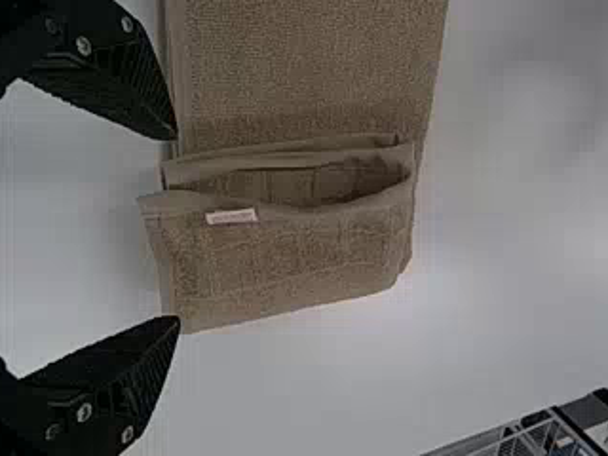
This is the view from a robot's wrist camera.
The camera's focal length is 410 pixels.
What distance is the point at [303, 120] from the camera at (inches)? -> 10.5 inches
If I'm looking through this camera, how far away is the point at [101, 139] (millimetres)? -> 252 millimetres
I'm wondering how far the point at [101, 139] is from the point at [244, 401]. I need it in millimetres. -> 246 millimetres
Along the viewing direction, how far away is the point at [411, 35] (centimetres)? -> 26.8 centimetres
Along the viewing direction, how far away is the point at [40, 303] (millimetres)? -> 280 millimetres
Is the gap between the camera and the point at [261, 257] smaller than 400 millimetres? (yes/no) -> Yes
